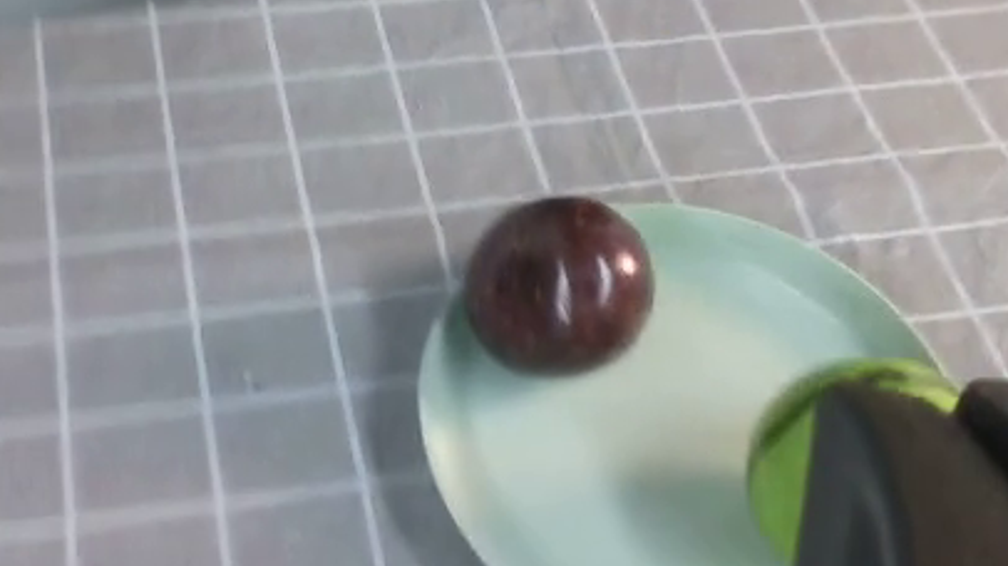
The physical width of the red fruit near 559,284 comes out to 65 mm.
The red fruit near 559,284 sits 511 mm from the camera.
